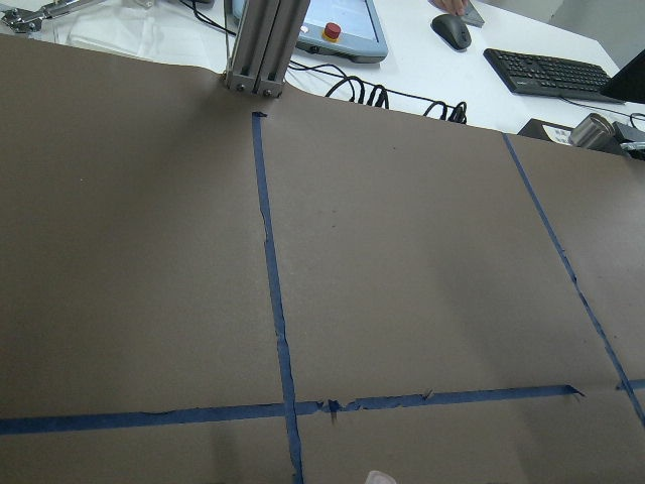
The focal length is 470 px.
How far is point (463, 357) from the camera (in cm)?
46.0
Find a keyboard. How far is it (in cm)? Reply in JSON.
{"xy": [548, 73], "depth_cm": 113.0}
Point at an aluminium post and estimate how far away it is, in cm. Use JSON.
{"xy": [265, 45], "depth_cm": 51.4}
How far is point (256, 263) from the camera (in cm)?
43.5
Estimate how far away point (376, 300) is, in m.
0.461
